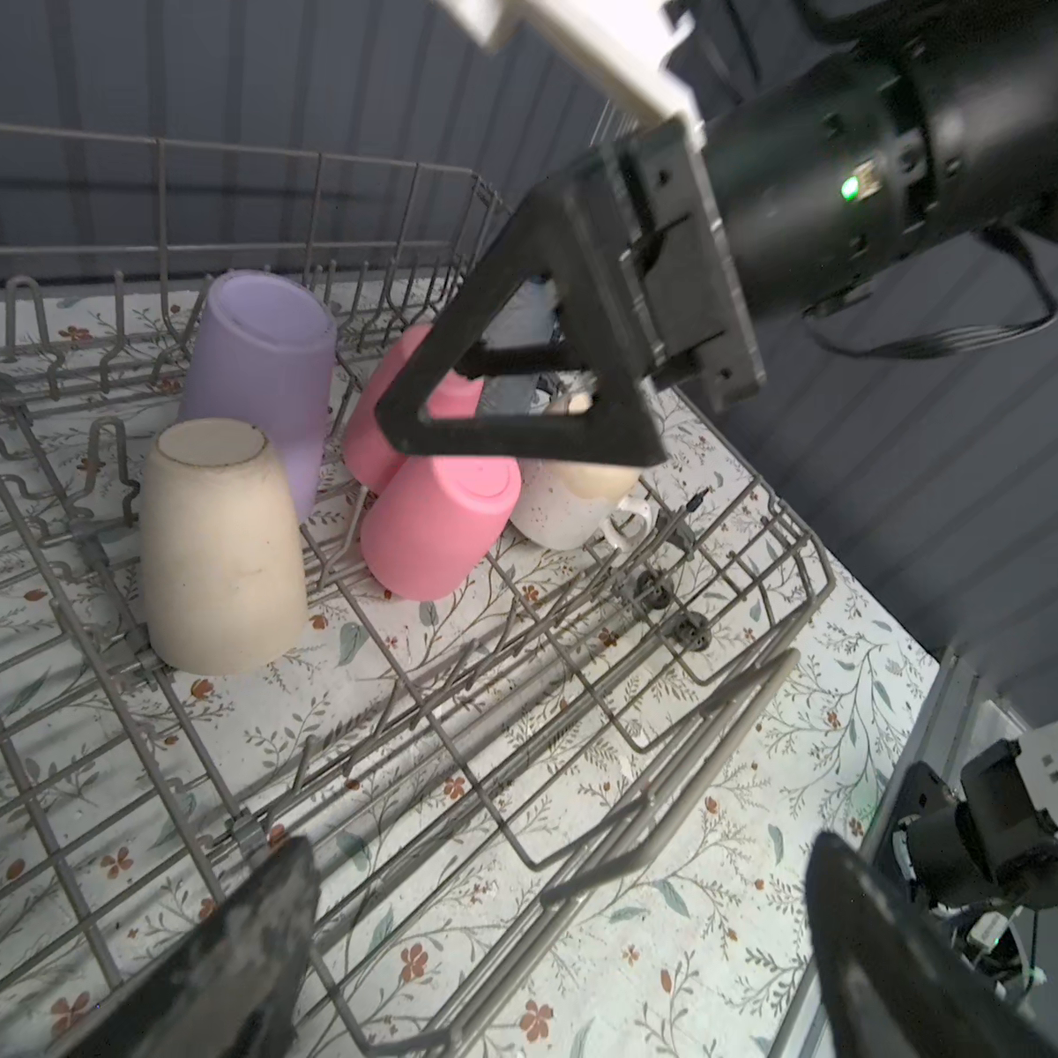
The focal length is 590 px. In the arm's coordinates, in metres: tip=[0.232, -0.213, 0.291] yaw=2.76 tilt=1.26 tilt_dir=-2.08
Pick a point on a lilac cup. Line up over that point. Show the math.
Lilac cup: at (263, 361)
Going straight down, the gripper lands at: (328, 1055)
Gap right in the image: about -0.111 m
Gap up in the image: about 0.229 m
Image right, in the arm's axes = (cos(yaw), sin(yaw)) = (cos(2.76), sin(2.76)) = (-0.928, 0.372)
Image up, in the arm's axes = (-sin(yaw), cos(yaw)) = (-0.372, -0.928)
Move = gap right * image right + gap up * image up = -0.111 * (-0.928, 0.372) + 0.229 * (-0.372, -0.928) = (0.018, -0.254) m
Goal = tip + move = (0.232, -0.213) + (0.018, -0.254) = (0.250, -0.467) m
Distance to move = sqrt(0.018^2 + (-0.254)^2) = 0.255 m
Lined up before the move (within 0.02 m)? 0.255 >= 0.02, so no
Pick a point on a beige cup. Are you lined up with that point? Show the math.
Beige cup: at (221, 538)
Going straight down, the gripper lands at: (328, 1055)
Gap right in the image: about -0.104 m
Gap up in the image: about 0.159 m
Image right, in the arm's axes = (cos(yaw), sin(yaw)) = (cos(2.76), sin(2.76)) = (-0.928, 0.372)
Image up, in the arm's axes = (-sin(yaw), cos(yaw)) = (-0.372, -0.928)
Move = gap right * image right + gap up * image up = -0.104 * (-0.928, 0.372) + 0.159 * (-0.372, -0.928) = (0.037, -0.186) m
Goal = tip + move = (0.232, -0.213) + (0.037, -0.186) = (0.269, -0.399) m
Distance to move = sqrt(0.037^2 + (-0.186)^2) = 0.190 m
Lined up (within 0.02 m)? 0.190 >= 0.02, so no
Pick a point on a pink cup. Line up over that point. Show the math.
Pink cup: at (433, 523)
Going straight down, the gripper lands at: (328, 1055)
Gap right in the image: about -0.010 m (as if seen from straight overhead; perspective puts the point's pixel right of the landing spot)
Gap up in the image: about 0.217 m
Image right, in the arm's axes = (cos(yaw), sin(yaw)) = (cos(2.76), sin(2.76)) = (-0.928, 0.372)
Image up, in the arm's axes = (-sin(yaw), cos(yaw)) = (-0.372, -0.928)
Move = gap right * image right + gap up * image up = -0.010 * (-0.928, 0.372) + 0.217 * (-0.372, -0.928) = (-0.071, -0.205) m
Goal = tip + move = (0.232, -0.213) + (-0.071, -0.205) = (0.161, -0.418) m
Distance to move = sqrt((-0.071)^2 + (-0.205)^2) = 0.217 m
Lined up before the move (within 0.02 m)? 0.217 >= 0.02, so no
